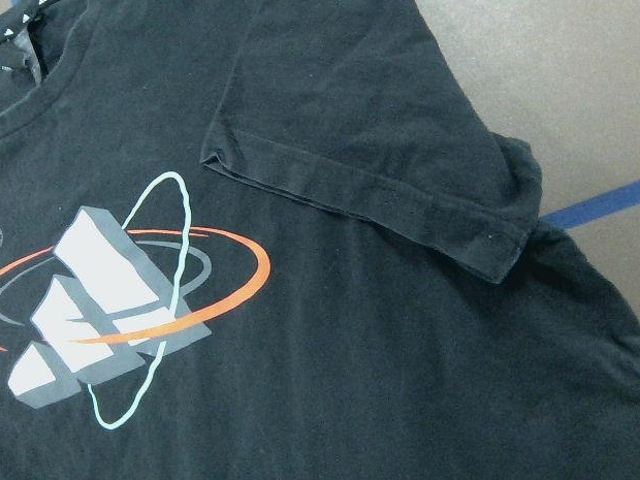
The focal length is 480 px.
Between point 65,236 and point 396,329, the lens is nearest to point 396,329.
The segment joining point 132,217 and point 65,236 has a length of 5.6cm.
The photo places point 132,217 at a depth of 30.5cm.
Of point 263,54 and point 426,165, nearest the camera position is point 426,165.
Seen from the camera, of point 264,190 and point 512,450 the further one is point 264,190.
